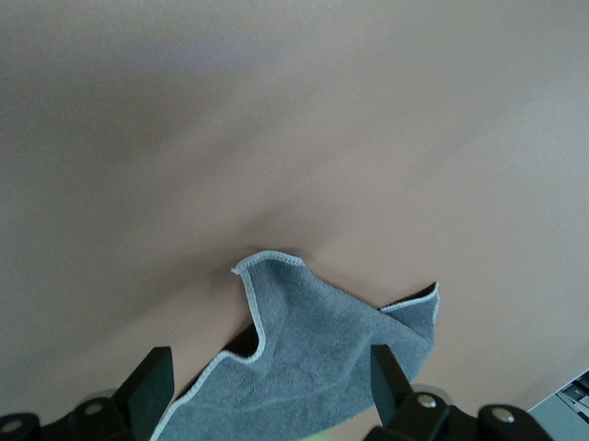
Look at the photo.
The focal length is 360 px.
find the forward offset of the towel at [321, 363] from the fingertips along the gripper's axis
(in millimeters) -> 122 millimeters
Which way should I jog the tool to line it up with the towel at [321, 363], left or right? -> Right
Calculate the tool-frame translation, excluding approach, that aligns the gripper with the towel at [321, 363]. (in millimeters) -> Right 32 millimeters and down 72 millimeters
